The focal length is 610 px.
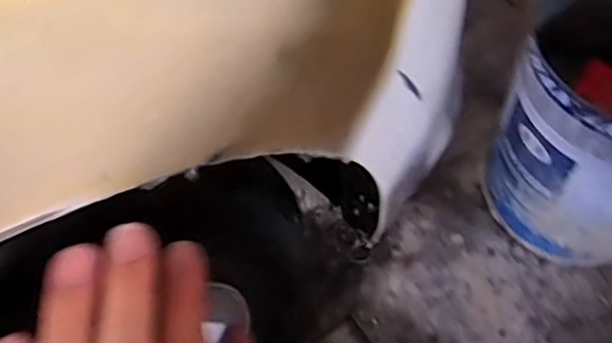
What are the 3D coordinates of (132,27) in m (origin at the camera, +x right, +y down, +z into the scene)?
(-0.062, -0.052, 0.219)

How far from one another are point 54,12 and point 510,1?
101.4 cm

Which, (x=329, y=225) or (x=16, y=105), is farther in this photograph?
(x=329, y=225)

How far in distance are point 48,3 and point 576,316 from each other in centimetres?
79.6

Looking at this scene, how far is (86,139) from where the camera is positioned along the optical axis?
236 millimetres

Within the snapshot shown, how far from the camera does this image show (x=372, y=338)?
0.834 metres

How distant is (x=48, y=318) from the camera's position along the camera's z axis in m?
0.223

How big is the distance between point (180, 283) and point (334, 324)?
628 mm

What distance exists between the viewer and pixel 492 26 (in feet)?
3.375

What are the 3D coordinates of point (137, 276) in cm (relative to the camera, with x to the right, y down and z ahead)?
(-6.0, 3.7, 23.0)

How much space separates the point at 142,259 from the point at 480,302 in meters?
0.687

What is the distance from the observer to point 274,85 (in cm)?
29.8

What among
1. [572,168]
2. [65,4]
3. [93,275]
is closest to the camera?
[65,4]

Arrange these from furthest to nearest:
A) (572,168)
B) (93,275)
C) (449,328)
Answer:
(449,328) → (572,168) → (93,275)

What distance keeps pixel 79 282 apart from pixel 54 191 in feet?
0.120

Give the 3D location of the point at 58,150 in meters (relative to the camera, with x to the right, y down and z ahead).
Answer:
(-0.090, -0.008, 0.231)

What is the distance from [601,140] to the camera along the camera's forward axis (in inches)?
23.77

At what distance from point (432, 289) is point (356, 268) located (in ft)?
0.361

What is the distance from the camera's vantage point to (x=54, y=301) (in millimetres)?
225

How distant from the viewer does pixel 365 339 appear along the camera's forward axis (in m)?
0.835

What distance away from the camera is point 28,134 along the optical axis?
22.1 cm

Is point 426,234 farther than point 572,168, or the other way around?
point 426,234
